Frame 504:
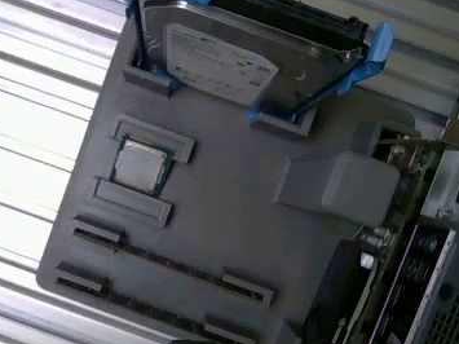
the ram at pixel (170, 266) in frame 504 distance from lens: 14.0 inches.
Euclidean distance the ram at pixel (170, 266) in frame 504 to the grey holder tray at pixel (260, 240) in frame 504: 2.6 inches.
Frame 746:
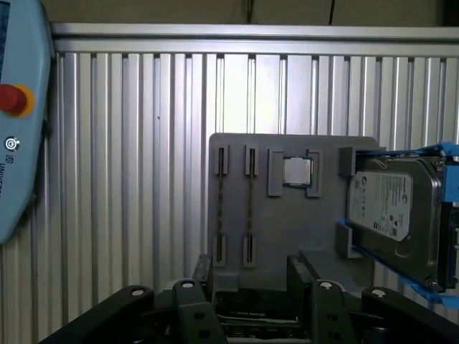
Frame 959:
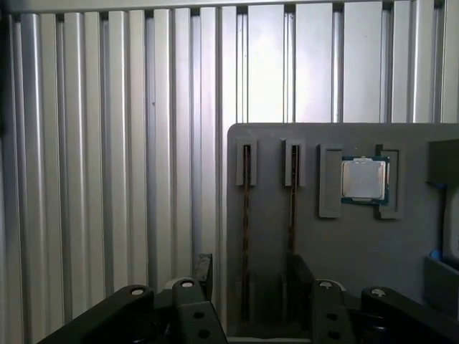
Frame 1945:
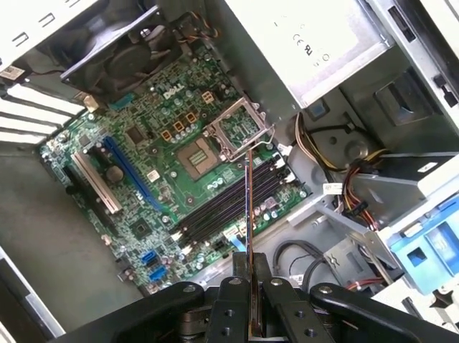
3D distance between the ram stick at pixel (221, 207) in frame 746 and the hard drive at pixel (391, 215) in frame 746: 7.2 inches.
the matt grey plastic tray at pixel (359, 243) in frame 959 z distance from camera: 9.0 inches.
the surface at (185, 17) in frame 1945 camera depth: 10.9 inches.
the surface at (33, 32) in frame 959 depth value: 9.7 inches.
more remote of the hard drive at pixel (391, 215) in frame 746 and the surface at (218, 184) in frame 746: The surface at (218, 184) in frame 746.
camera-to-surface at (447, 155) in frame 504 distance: 15.0 inches.
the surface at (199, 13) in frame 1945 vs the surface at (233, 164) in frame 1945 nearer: The surface at (199, 13) in frame 1945.
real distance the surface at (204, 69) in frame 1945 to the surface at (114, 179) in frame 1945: 6.8 inches.
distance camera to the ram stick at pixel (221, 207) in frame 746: 13.7 inches.
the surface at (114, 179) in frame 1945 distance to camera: 13.7 inches.
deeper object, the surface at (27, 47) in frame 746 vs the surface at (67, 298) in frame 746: The surface at (67, 298) in frame 746.
